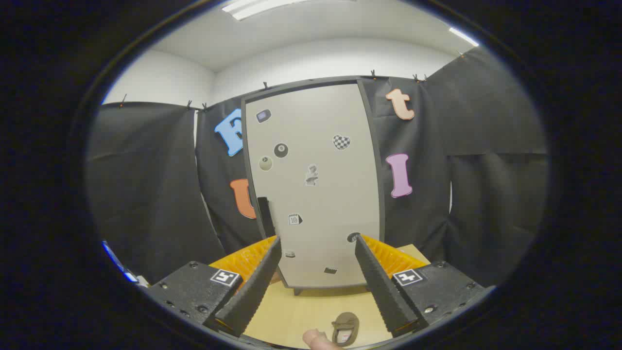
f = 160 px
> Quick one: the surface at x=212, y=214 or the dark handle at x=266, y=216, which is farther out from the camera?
The surface at x=212, y=214 is further away.
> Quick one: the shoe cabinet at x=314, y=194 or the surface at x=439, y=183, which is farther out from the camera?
The surface at x=439, y=183 is further away.
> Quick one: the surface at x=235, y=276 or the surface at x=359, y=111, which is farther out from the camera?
The surface at x=359, y=111 is further away.
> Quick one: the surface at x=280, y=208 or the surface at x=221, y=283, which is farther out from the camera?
The surface at x=280, y=208 is further away.
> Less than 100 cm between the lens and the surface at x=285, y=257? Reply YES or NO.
YES.
